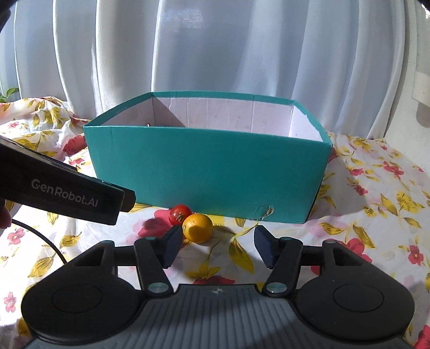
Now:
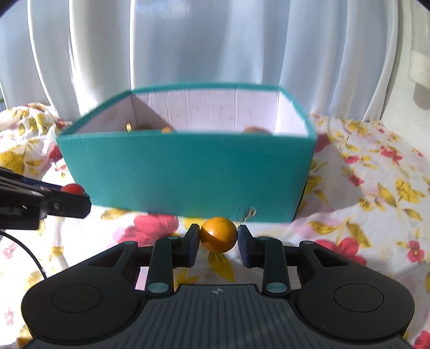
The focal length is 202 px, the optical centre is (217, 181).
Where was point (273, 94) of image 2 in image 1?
[288, 107]
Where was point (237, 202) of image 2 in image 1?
[257, 200]
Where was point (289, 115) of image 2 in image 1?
[303, 126]
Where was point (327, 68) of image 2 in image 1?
[336, 86]
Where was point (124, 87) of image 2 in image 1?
[144, 90]
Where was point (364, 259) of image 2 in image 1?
[370, 258]
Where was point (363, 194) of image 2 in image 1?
[367, 202]
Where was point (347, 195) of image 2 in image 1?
[352, 202]
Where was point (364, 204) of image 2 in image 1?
[368, 211]
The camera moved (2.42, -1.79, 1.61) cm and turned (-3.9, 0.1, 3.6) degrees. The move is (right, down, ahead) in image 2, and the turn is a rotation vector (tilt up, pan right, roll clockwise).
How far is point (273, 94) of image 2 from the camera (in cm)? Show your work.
Same point in image 1: (288, 107)
Lens distortion: too large to triangulate
Estimated depth ≈ 31.3 cm
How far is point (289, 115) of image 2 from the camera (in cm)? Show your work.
Same point in image 1: (303, 126)
Lens distortion: too large to triangulate
Estimated depth ≈ 25.8 cm
